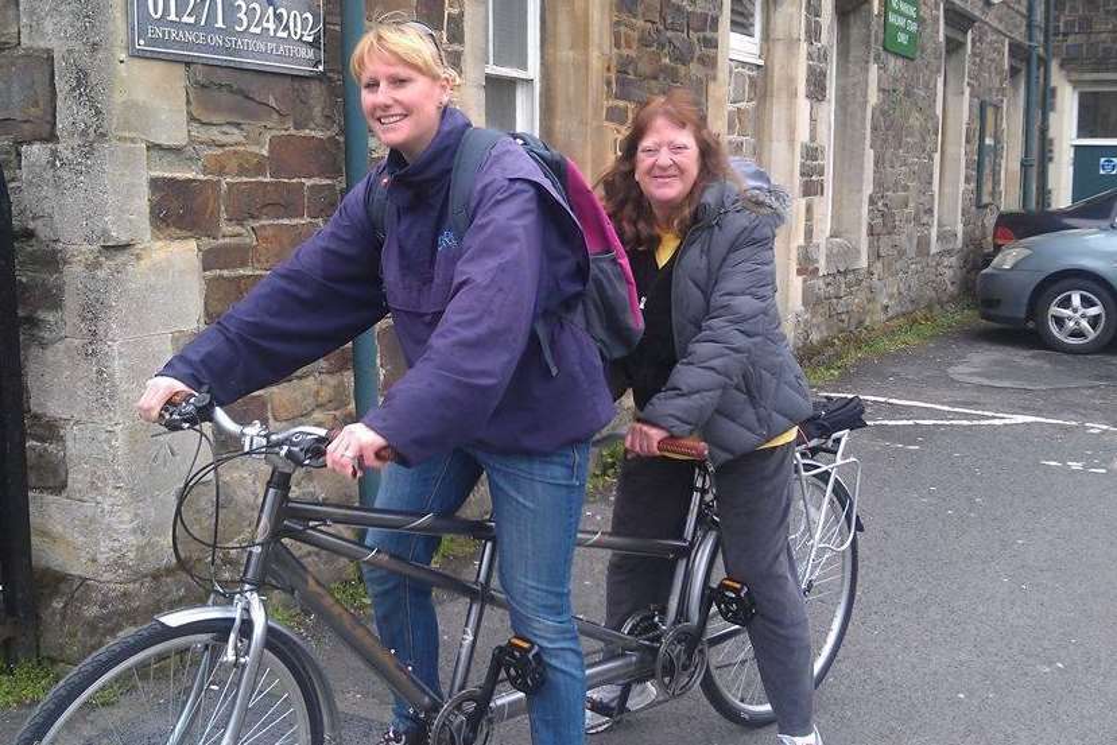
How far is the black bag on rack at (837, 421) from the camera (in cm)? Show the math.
Edge pixels: (800, 427), (865, 419)
Actual size ≈ 19.6 cm
Size in the image = sqrt((865 - 800)^2 + (427 - 419)^2) = 65 px
Focal length ≈ 1290 px
Depth = focal length * actual size / size in the image = 1290 * 19.6 / 65 = 389.0 cm
